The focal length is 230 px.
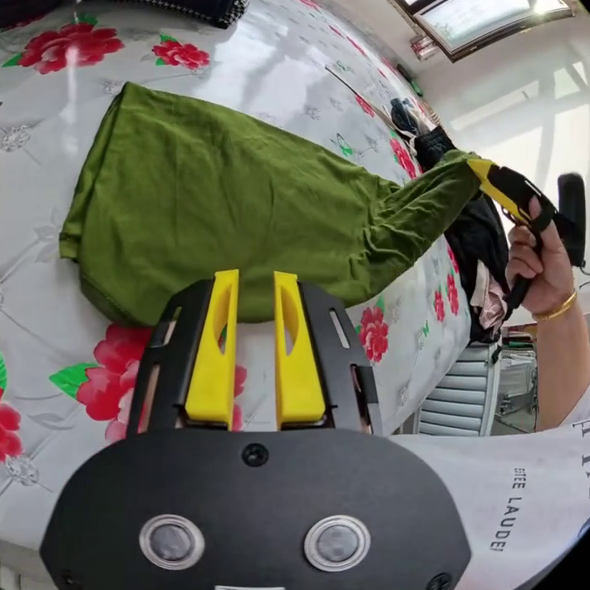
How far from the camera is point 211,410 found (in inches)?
2.44

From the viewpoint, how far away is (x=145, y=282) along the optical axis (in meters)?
0.15

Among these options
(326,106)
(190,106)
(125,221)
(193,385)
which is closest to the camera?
(193,385)

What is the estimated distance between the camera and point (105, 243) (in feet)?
0.43

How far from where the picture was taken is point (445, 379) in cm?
155.6

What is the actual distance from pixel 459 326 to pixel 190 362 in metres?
0.83

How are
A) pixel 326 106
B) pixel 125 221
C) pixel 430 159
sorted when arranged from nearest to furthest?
1. pixel 125 221
2. pixel 326 106
3. pixel 430 159

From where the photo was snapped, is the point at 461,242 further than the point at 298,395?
Yes

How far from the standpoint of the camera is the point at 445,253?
0.67 m

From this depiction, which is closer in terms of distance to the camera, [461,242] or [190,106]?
[190,106]

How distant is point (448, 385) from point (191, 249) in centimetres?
202.0

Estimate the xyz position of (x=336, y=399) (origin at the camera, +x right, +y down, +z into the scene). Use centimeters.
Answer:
(1.4, 3.3, 7.0)

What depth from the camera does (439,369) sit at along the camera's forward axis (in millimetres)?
509

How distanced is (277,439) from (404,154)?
77.4cm

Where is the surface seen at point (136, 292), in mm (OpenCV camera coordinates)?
(-115, 0, 146)

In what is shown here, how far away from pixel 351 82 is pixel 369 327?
0.67 metres

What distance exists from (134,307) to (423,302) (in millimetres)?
509

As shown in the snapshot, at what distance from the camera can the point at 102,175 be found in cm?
13.0

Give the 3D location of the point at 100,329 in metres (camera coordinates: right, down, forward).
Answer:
(-0.141, 0.029, 0.132)

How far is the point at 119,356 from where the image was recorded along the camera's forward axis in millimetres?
140

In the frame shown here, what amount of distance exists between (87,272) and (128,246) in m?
0.04

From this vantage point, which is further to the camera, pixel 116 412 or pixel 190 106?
pixel 190 106

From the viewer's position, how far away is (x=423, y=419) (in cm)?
171.6
